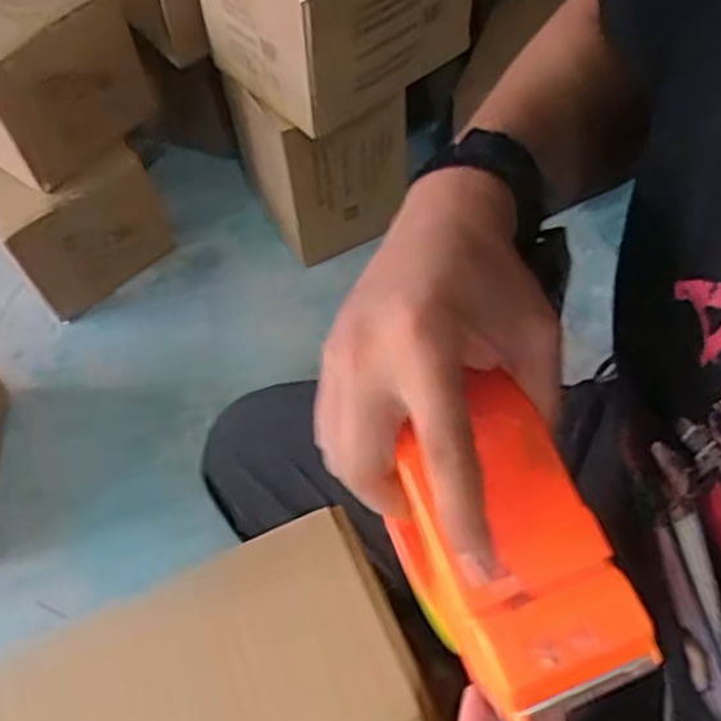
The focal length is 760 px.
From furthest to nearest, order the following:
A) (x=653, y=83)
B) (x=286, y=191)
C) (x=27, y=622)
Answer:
(x=286, y=191) > (x=27, y=622) > (x=653, y=83)

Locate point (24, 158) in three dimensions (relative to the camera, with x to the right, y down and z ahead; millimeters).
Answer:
(-527, -317, 1202)

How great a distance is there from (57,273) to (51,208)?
0.402ft

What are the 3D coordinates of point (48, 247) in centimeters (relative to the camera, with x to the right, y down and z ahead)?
(-51.3, -18.5, 126.4)

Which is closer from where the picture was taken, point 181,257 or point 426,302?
point 426,302

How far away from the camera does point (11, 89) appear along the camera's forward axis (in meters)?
1.11

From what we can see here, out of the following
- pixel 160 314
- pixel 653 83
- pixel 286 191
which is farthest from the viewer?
pixel 160 314

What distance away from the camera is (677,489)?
13.54 inches

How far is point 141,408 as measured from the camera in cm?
129.5

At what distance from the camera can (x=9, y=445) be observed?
4.061ft

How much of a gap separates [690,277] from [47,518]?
1.09 meters

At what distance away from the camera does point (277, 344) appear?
4.450 feet

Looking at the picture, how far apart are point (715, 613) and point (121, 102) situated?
4.017 feet

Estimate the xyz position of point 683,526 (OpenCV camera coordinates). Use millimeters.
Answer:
(142, 73, 333)

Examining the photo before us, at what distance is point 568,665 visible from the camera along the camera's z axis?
0.869 feet

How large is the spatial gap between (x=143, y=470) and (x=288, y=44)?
27.08 inches

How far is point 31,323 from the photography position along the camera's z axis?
4.602 feet

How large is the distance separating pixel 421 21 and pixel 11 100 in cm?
61.1

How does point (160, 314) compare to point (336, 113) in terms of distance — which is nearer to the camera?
point (336, 113)

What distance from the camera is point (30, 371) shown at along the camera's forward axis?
1.33 meters

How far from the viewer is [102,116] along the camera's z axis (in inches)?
49.46

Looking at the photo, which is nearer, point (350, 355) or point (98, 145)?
point (350, 355)

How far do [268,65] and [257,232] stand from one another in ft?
1.42
